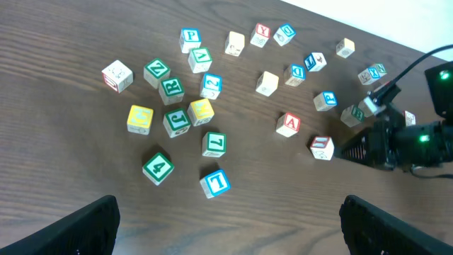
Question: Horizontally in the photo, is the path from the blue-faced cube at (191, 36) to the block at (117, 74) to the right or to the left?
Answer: left

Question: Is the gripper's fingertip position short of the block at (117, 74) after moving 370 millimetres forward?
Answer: No

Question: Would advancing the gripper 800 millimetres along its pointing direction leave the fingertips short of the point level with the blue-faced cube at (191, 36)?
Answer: No

